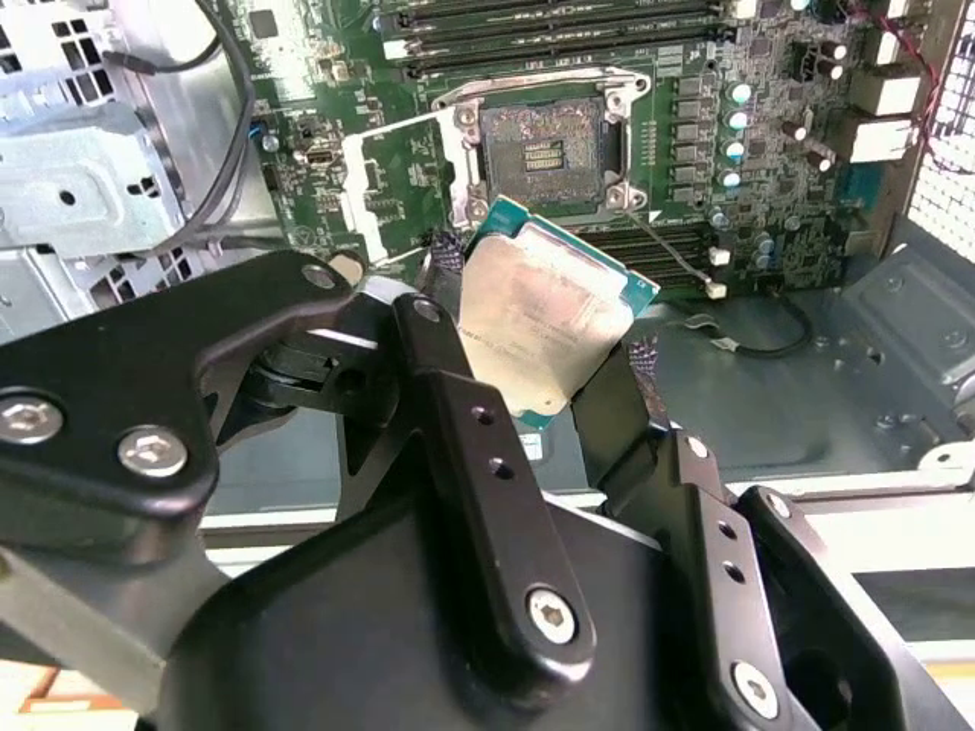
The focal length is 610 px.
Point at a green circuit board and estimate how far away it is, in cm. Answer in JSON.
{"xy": [590, 110], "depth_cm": 28.3}
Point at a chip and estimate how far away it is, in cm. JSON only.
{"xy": [543, 148], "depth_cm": 29.5}
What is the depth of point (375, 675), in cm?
5.5
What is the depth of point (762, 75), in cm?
27.6
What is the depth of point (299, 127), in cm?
29.5
